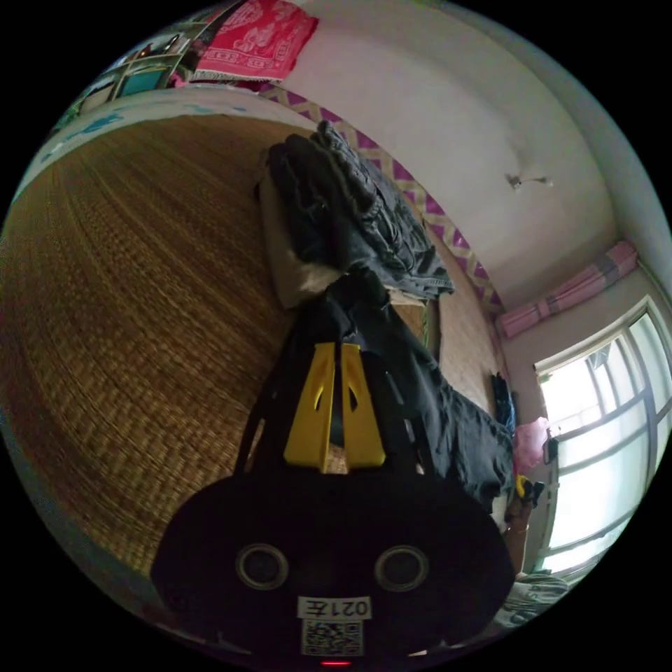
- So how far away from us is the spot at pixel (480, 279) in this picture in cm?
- 202.5 centimetres.
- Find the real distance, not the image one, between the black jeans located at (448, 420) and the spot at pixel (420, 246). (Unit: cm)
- 43.4 centimetres.
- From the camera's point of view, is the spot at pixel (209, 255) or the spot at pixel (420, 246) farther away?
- The spot at pixel (420, 246).
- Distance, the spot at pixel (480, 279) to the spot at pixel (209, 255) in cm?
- 270.4 centimetres.
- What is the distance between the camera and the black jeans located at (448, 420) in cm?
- 44.4 centimetres.
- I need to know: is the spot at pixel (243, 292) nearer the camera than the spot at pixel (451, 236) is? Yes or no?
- Yes.
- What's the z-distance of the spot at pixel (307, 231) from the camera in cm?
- 23.6 centimetres.
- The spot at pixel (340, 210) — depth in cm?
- 21.6 centimetres.
